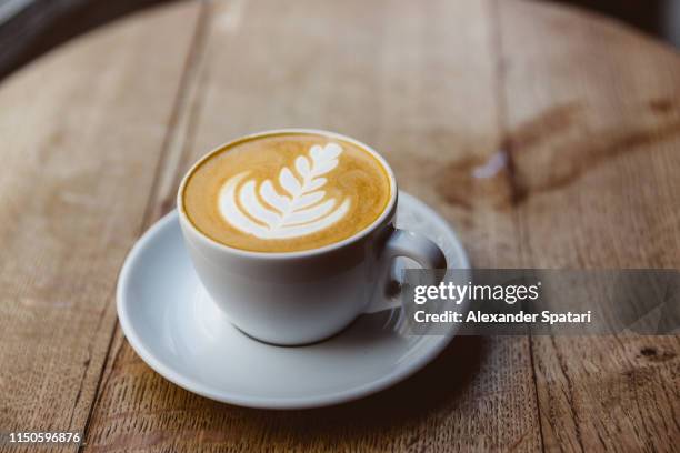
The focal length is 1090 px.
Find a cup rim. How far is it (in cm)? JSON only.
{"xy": [299, 252], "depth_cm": 45.3}
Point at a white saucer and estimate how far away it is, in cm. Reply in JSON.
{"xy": [250, 362], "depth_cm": 48.0}
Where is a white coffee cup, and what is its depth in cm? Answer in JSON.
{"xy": [306, 273], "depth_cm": 45.5}
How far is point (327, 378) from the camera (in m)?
0.469
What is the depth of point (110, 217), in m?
0.576
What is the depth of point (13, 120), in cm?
64.1
